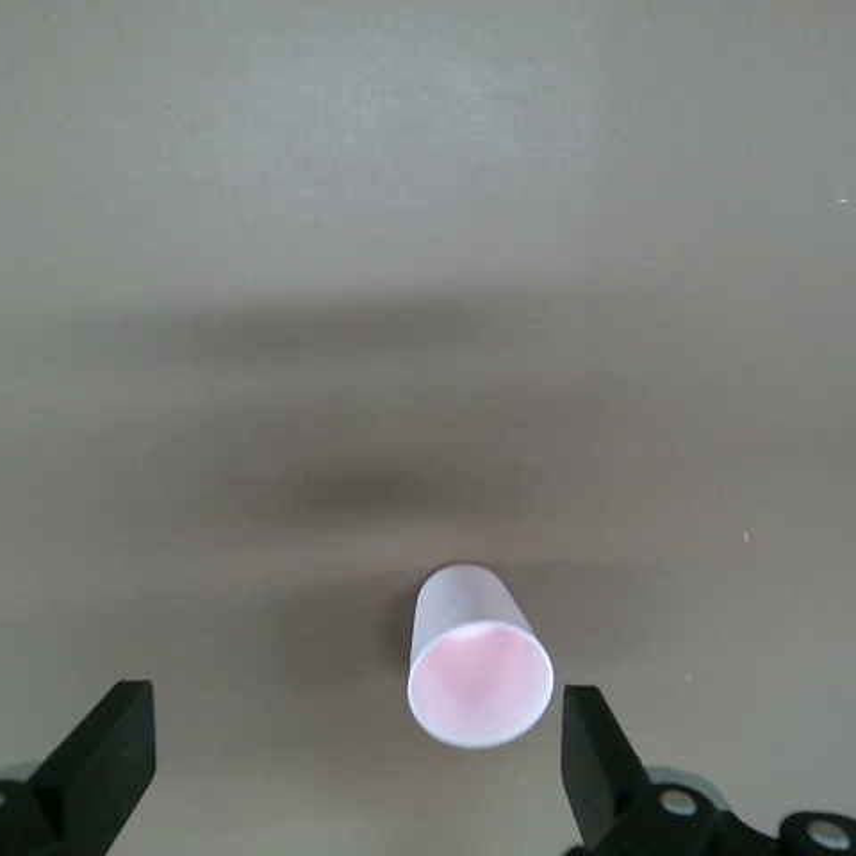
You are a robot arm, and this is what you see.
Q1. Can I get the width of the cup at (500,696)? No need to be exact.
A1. 7 cm

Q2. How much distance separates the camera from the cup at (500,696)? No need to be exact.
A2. 38 cm

